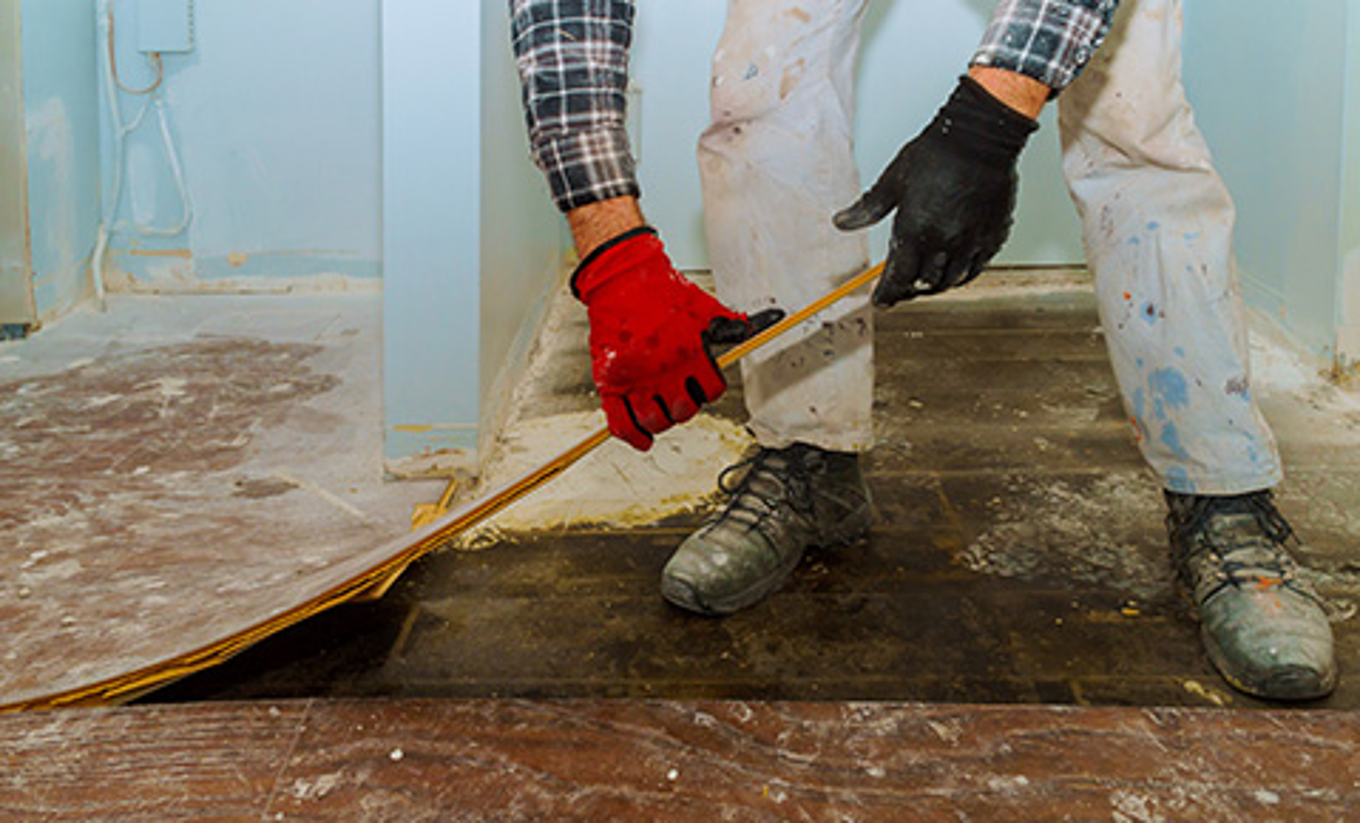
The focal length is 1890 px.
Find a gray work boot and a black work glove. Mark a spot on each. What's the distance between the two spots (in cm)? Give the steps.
Gray work boot: pixel (768, 526), depth ~ 174.3 cm
Black work glove: pixel (946, 197), depth ~ 144.7 cm
Difference in the image plane ~ 29.7 cm
Depth difference = 174.3 - 144.7 = 29.6 cm
Distance = sqrt(difference in the image plane**2 + depth difference**2) = sqrt(29.7**2 + 29.6**2) = 41.9 cm
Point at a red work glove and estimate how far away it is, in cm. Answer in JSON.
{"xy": [651, 336], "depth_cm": 148.7}
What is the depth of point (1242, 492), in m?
1.620
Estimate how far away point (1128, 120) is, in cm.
161.3
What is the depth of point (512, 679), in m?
1.563
